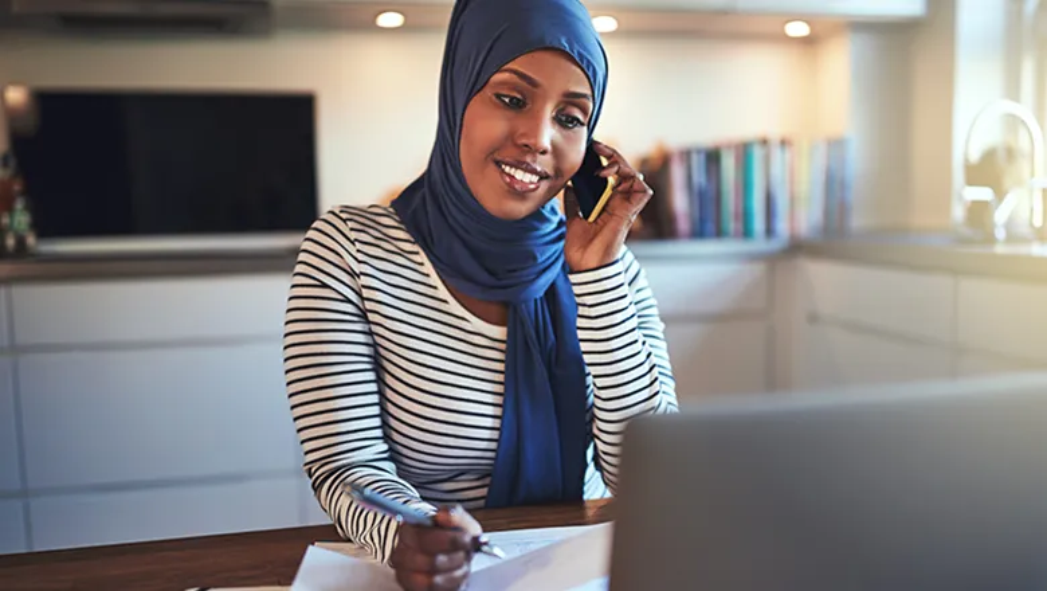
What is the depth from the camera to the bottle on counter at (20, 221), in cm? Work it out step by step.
Edges: (20, 195), (20, 254)
True span across the line of sight ≈ 16.0 cm
Apparent span = 254 - 195 = 59 px
Focal length ≈ 910 px
Depth = focal length × true span / apparent span = 910 × 16.0 / 59 = 246.8 cm
